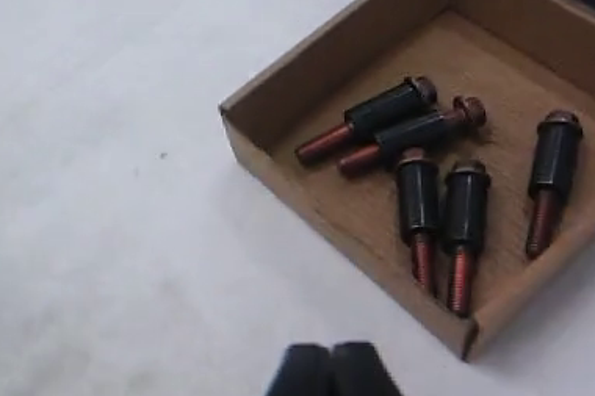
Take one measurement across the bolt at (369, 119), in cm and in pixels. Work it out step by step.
True size ≈ 7.3 cm
Edge pixels: (297, 157), (433, 86)
Size in pixels = √((433 - 297)² + (157 - 86)²) = 153 px
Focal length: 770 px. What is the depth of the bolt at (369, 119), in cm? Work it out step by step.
Distance = focal length · true size / size in pixels = 770 · 7.3 / 153 = 36.7 cm
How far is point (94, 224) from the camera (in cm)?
36.0
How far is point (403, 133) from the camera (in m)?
0.352
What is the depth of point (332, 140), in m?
0.359
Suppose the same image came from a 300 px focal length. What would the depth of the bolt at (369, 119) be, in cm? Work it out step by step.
Distance = focal length · true size / size in pixels = 300 · 7.3 / 153 = 14.3 cm
